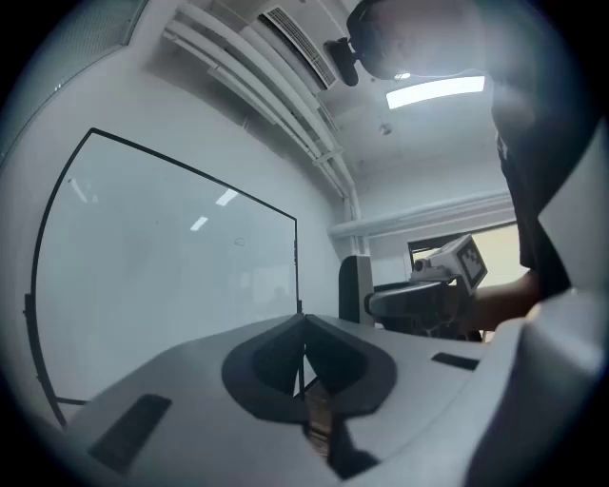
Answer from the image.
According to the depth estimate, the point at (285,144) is 1710 millimetres from the camera.
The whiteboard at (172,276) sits 387 millimetres from the camera.
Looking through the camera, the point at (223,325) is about 495 millimetres away.
